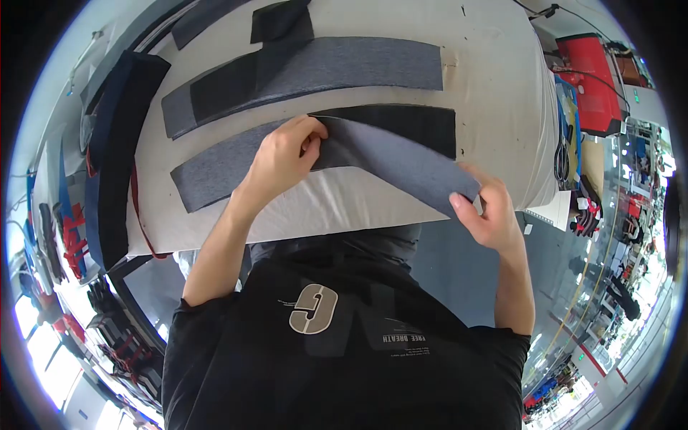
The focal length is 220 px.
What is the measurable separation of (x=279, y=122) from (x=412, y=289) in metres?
0.337

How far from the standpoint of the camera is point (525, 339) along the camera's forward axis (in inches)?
8.87

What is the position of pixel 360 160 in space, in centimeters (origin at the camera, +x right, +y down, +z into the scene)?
(2.3, -9.1, 30.6)

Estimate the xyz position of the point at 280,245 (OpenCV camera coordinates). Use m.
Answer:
(-0.130, 0.043, 0.440)

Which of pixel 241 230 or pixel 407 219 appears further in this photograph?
pixel 407 219

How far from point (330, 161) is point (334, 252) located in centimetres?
17.3

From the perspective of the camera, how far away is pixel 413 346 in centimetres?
22.5

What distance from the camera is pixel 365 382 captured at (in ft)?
0.601

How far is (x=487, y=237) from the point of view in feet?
0.648

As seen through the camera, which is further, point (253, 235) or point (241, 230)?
point (253, 235)

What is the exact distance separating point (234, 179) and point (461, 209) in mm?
323

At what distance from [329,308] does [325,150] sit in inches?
8.85

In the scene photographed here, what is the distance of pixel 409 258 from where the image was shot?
0.482m

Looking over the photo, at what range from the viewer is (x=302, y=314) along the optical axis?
0.890ft

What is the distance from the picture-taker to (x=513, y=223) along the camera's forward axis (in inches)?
7.57

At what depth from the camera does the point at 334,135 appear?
0.296 meters

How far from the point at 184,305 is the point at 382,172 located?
0.344 m

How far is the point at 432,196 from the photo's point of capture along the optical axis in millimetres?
245

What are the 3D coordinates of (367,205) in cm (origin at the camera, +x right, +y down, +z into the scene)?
(4.0, -3.4, 37.3)

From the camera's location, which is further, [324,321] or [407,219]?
[407,219]

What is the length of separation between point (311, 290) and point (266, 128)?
0.826ft
